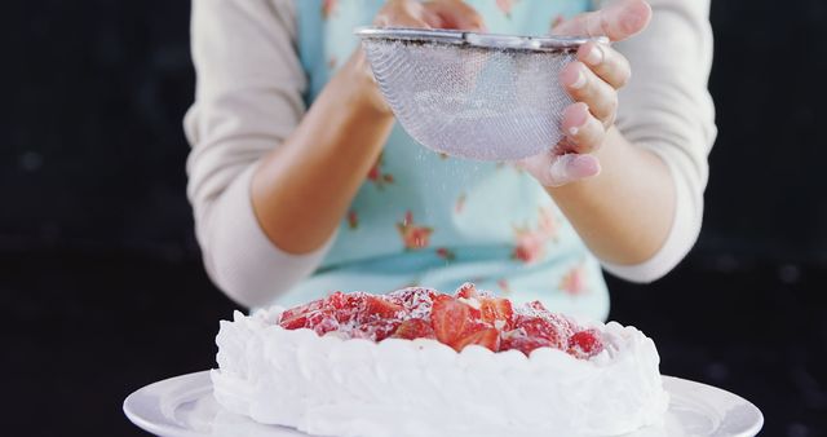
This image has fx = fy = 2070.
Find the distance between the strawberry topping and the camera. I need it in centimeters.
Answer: approximately 126 centimetres
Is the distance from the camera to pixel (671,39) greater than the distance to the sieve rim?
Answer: yes
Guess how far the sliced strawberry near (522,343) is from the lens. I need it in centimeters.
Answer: approximately 126 centimetres
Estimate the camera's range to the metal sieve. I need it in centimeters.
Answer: approximately 127 centimetres
